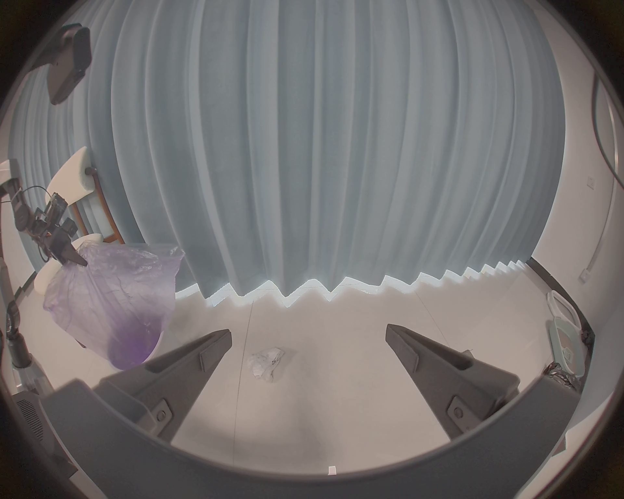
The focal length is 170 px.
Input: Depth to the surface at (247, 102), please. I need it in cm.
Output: 36.8 cm
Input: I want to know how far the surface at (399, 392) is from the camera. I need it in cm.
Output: 40.0 cm
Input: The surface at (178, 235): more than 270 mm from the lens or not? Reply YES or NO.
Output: YES
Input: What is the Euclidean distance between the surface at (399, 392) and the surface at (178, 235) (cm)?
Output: 91.0 cm
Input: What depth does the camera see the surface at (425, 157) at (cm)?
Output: 46.2 cm
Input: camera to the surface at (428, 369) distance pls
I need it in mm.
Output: 58 mm
